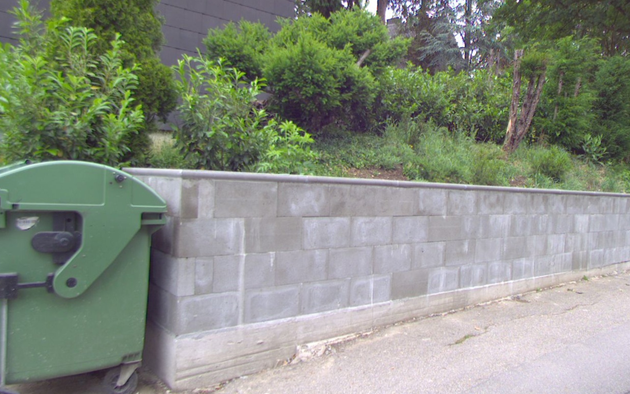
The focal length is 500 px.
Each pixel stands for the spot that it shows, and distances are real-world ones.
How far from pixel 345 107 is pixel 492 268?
11.2 ft

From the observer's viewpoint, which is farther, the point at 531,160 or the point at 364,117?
the point at 531,160

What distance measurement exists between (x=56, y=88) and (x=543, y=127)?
10.6m

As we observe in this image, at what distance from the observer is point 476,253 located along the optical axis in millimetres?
5280

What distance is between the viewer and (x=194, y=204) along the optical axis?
3423 mm

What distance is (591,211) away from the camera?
6797 mm

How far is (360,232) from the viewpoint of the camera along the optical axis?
14.1 ft

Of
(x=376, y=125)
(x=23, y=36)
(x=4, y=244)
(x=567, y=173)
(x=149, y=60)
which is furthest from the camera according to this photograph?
(x=567, y=173)

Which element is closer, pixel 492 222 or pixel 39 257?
pixel 39 257

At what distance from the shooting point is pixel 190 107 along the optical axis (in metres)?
4.94

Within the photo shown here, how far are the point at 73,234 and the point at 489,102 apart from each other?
9959 mm

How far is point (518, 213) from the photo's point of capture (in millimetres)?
5704

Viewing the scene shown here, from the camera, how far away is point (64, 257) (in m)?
2.95

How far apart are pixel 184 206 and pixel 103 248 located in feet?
1.86

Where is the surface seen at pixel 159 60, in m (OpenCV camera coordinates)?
(-1.56, -1.33, 5.27)

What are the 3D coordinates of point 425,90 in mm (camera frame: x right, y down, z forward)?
(2299, -2131, 10267)

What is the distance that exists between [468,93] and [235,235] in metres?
8.72

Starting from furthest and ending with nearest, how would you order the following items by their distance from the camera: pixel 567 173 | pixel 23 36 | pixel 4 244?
pixel 567 173
pixel 23 36
pixel 4 244

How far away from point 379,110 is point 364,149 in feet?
7.32

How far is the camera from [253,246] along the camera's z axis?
3.69 meters

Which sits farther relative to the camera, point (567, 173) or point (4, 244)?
point (567, 173)

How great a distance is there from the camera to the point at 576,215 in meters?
6.56

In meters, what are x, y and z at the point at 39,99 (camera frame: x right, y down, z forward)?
(-2.13, -0.73, 4.14)
